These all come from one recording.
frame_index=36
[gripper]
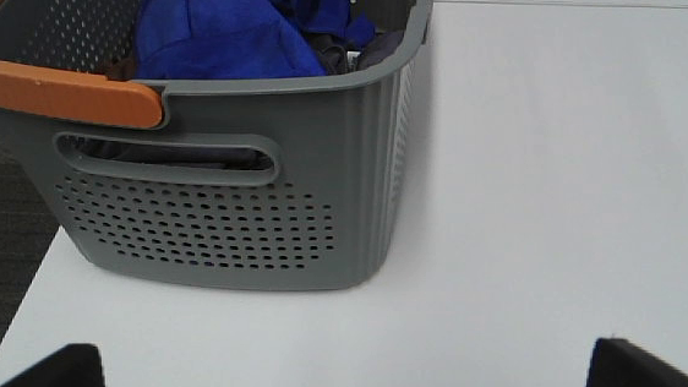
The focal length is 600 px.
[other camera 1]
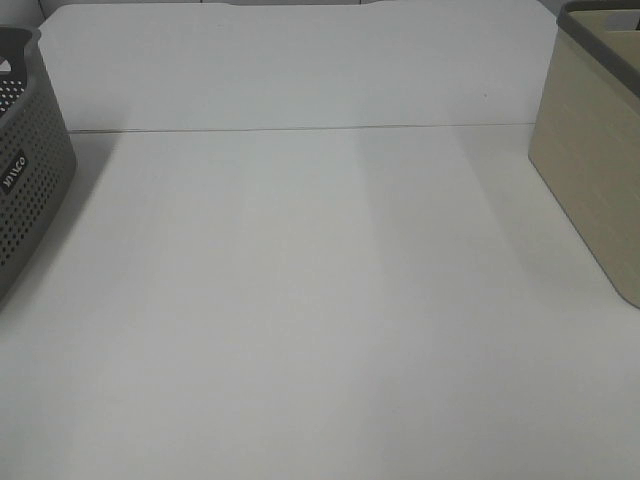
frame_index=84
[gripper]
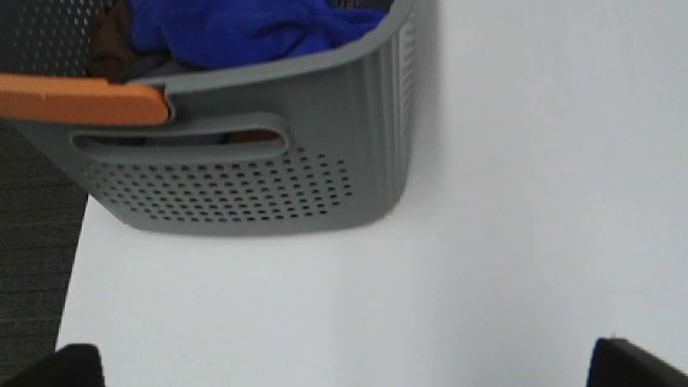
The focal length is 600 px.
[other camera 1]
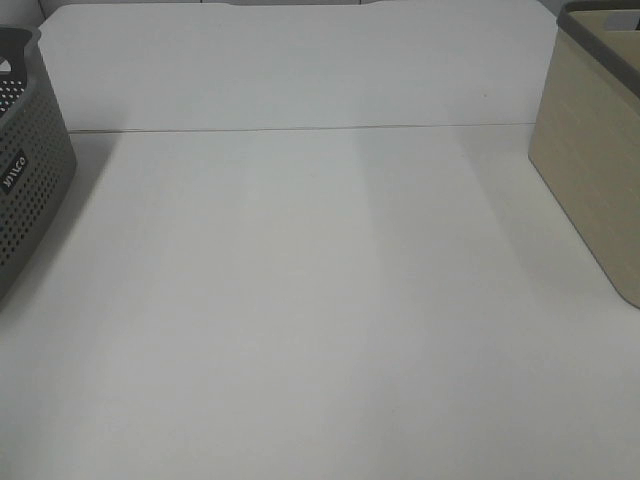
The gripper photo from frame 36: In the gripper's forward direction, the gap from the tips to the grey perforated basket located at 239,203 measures 9.0 inches.
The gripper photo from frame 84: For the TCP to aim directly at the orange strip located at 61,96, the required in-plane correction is 5.2 inches left and 1.1 inches up.
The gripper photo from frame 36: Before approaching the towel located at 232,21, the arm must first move 3.5 inches left and 2.0 inches up.
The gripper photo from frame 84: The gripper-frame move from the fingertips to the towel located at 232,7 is 3.2 inches left, 2.5 inches up and 15.3 inches forward.
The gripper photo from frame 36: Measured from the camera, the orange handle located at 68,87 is 11.2 inches away.
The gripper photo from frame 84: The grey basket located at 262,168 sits 9.9 inches from the gripper's fingertips.
